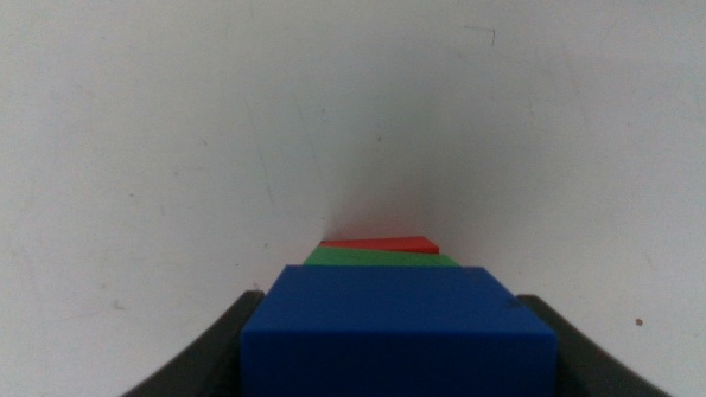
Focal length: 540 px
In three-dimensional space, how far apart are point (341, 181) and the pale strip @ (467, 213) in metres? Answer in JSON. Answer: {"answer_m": null}
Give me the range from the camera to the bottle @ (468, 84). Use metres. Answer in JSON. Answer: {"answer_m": null}
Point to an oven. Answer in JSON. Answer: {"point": null}
